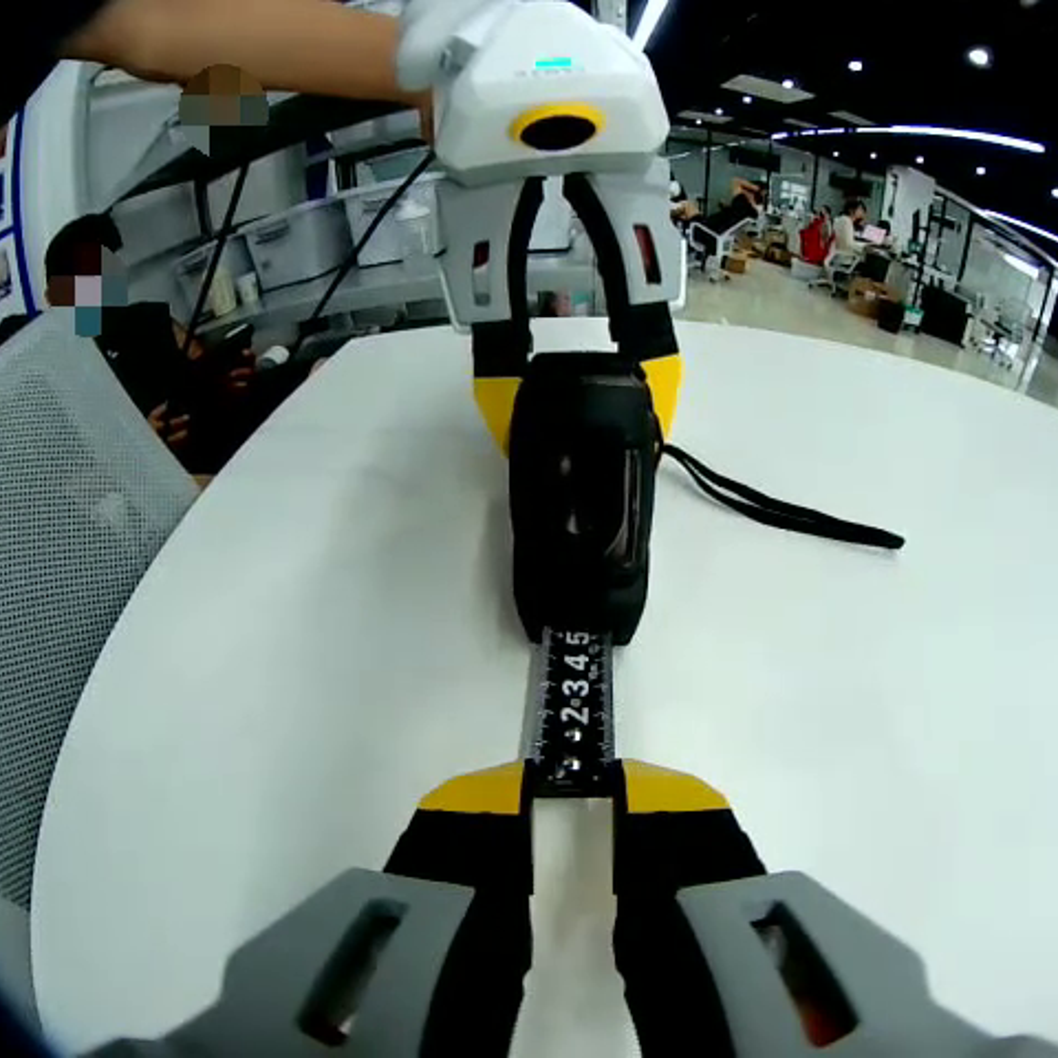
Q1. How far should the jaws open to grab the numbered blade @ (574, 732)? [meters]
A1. It measures about 0.02 m.

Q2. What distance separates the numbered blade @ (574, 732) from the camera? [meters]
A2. 0.12 m.

